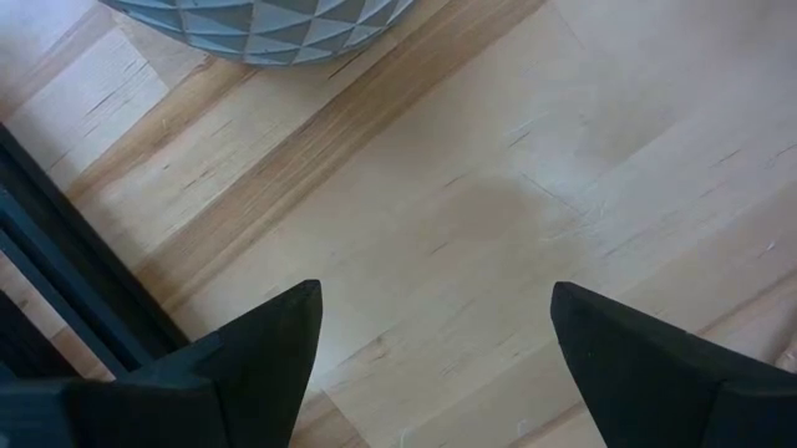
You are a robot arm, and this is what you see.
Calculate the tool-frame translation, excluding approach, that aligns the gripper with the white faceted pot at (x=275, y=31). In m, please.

Approximately 0.04 metres left and 0.07 metres up.

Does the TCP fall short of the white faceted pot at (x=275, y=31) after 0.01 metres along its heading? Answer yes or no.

yes

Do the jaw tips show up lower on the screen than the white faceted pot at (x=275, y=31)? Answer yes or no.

Yes.

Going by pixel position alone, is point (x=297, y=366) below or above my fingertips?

Point (x=297, y=366) appears below the fingertips in the picture.

